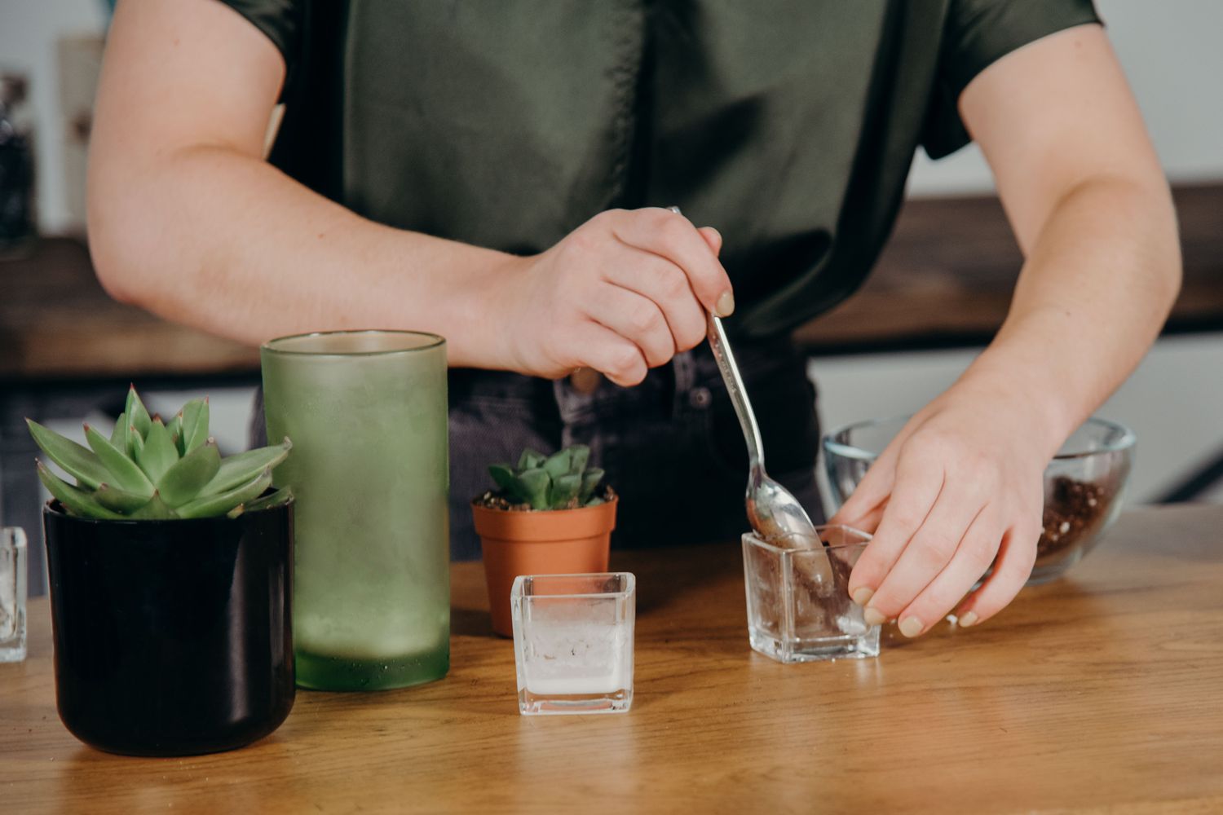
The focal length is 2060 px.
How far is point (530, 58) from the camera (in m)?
1.167
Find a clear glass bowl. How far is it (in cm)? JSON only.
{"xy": [1066, 482], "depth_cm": 105.1}
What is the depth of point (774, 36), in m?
1.192
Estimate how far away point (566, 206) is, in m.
1.192
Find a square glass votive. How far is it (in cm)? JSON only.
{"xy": [574, 641], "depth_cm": 88.6}
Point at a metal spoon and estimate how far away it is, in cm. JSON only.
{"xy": [761, 487], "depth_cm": 100.1}
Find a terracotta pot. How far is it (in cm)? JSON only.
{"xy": [540, 548], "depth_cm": 96.7}
